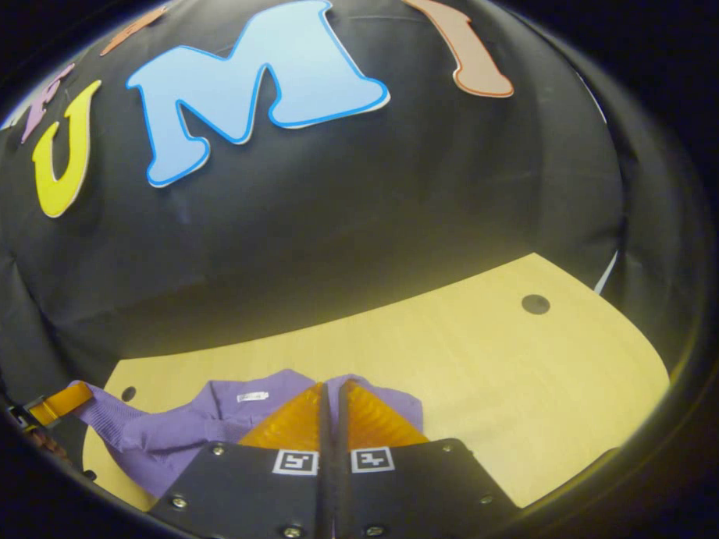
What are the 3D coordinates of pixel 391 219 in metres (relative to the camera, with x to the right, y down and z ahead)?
(0.048, -0.083, 0.360)

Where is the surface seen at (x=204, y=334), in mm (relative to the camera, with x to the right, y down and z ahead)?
(-293, 141, 400)

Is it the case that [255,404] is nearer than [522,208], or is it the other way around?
[255,404]

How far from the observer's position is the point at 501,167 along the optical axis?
0.354m

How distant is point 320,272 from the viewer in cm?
38.3

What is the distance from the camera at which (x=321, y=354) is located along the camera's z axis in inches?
14.64

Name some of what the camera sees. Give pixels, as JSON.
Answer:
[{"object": "purple garment", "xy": [181, 428]}]

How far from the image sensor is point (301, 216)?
1.076 ft

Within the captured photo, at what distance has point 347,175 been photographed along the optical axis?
0.311 metres

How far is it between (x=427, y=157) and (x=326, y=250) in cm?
21.5

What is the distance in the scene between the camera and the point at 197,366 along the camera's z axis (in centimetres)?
37.5

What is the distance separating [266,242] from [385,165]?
205 mm

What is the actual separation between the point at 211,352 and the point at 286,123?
0.472 meters

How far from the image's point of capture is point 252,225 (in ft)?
1.047

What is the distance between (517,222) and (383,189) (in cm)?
30.3

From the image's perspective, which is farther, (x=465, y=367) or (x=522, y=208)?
(x=522, y=208)

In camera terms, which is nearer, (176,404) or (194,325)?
(176,404)

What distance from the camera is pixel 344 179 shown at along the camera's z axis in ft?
1.026
